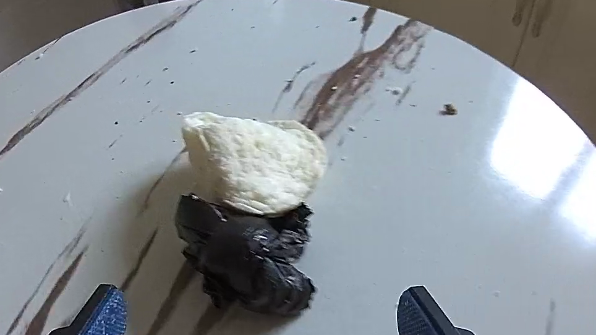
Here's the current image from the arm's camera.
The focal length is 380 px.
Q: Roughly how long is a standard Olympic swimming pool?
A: 50 metres
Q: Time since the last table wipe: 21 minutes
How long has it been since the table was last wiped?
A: It has been 21 minutes since the last wipe.
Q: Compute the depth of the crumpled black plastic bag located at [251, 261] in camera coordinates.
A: 12.2cm
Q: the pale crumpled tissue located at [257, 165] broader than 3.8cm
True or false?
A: true
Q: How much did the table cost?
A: I can't tell the table's price from a photo.
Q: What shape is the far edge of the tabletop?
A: Curved and rounded
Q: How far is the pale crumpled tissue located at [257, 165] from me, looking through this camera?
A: 13.9cm
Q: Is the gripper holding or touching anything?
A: No, its fingers are apart and nothing is between them.
